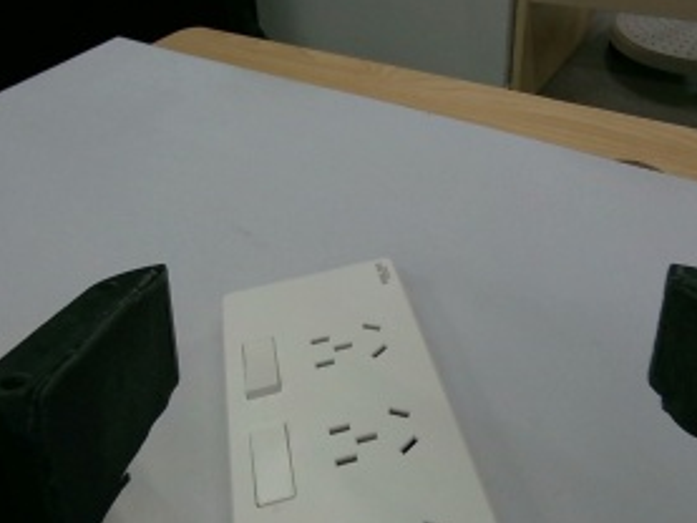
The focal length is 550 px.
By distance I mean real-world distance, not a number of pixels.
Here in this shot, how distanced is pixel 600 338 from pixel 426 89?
30.5cm

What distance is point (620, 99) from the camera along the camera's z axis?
1549 mm

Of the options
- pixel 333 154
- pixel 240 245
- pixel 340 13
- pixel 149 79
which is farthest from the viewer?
pixel 340 13

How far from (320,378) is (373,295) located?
49 mm

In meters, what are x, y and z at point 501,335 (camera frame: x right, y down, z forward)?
(0.073, 0.035, 0.257)

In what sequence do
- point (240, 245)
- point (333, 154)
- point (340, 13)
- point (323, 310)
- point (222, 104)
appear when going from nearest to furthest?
1. point (323, 310)
2. point (240, 245)
3. point (333, 154)
4. point (222, 104)
5. point (340, 13)

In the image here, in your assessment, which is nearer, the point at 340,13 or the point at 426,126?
the point at 426,126

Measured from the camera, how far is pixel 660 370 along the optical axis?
9.2cm

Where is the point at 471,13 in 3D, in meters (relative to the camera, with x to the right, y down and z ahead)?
(0.324, -0.652, 1.412)

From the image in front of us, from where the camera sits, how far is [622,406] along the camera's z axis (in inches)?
8.82

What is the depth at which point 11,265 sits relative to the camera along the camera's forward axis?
0.340 metres

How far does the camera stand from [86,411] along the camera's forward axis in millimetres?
70

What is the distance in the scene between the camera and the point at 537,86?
1.590 meters

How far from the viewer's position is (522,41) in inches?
55.05

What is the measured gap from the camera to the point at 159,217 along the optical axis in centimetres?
35.8

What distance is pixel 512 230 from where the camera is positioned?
30.9cm

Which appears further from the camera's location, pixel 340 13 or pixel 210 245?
pixel 340 13

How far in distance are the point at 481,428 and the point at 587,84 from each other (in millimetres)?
1677

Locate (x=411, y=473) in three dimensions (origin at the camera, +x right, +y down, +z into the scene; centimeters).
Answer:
(2.2, 7.4, 19.0)

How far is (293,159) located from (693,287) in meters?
0.329

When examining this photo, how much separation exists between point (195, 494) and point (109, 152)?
0.991 ft

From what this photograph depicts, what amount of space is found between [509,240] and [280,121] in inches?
8.54

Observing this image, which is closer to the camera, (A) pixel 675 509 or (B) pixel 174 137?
(A) pixel 675 509
